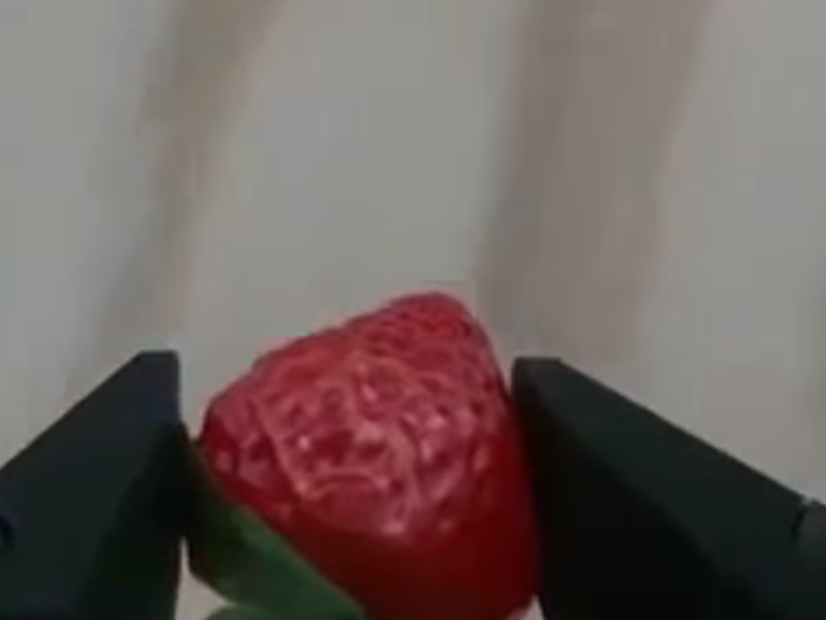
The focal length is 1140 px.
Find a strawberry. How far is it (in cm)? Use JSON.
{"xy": [358, 439], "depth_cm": 8.9}
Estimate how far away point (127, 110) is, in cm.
15.8
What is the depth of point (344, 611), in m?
0.089
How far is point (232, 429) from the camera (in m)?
0.094
